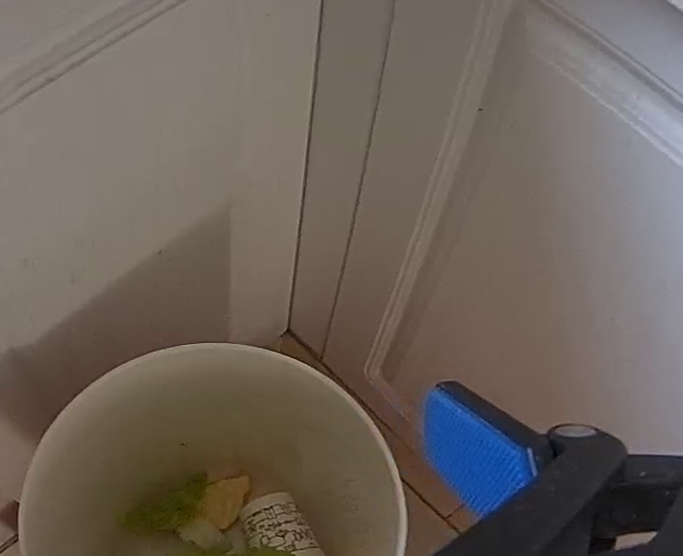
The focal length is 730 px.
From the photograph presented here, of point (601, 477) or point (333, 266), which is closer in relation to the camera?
point (601, 477)

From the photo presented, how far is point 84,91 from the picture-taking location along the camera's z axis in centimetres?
37.0

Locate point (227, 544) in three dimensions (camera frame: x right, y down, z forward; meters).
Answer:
(-0.097, 0.244, 0.639)

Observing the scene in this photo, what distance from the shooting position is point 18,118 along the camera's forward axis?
342mm

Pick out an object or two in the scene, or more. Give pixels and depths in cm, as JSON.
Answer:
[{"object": "round cream plastic bin", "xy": [212, 458], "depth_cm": 65.6}, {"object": "green vegetable scraps", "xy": [224, 535], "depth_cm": 64.5}]

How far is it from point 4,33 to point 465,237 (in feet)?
1.17

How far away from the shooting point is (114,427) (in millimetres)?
517

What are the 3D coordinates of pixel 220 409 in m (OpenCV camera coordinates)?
(-0.093, 0.103, 0.567)

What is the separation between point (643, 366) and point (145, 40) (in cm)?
37.8

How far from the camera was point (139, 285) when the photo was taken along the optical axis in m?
0.56

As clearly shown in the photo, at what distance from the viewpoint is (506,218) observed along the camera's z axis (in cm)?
49.7

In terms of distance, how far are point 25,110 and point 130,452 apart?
319mm

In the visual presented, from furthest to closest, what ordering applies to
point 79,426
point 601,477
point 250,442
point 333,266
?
point 333,266
point 250,442
point 79,426
point 601,477

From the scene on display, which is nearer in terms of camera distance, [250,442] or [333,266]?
[250,442]

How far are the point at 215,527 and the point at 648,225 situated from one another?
45.6cm

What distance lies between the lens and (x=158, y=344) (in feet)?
2.17

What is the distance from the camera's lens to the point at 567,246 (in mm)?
465

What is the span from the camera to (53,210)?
1.361 ft
